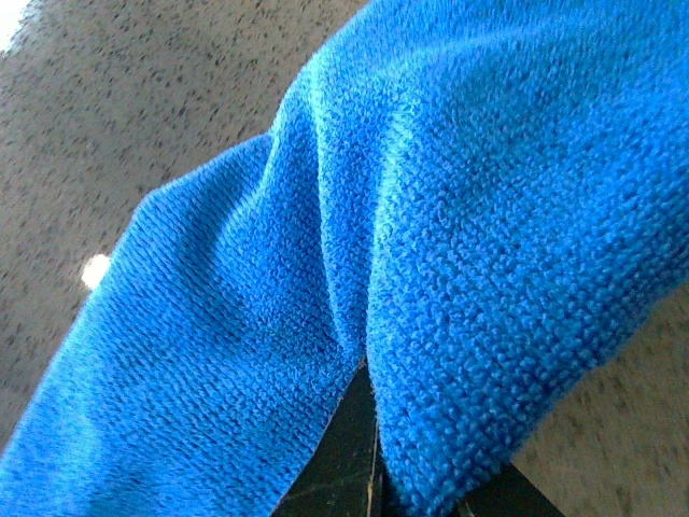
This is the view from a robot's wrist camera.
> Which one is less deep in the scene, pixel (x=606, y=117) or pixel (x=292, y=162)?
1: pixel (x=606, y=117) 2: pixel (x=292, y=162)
1: pixel (x=606, y=117)
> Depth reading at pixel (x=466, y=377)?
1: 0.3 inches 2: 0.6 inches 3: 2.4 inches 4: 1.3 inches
3: 2.4 inches
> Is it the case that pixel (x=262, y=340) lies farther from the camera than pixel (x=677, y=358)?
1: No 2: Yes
1: No
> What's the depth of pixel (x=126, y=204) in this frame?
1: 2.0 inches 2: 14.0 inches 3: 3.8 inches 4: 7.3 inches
4: 7.3 inches
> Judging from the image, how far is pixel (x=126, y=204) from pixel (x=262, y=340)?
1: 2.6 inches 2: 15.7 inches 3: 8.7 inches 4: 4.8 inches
4: 4.8 inches
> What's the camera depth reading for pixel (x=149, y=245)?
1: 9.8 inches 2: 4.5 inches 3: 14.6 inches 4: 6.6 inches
2: 4.5 inches
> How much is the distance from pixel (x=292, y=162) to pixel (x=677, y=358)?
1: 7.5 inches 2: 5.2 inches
2: 5.2 inches
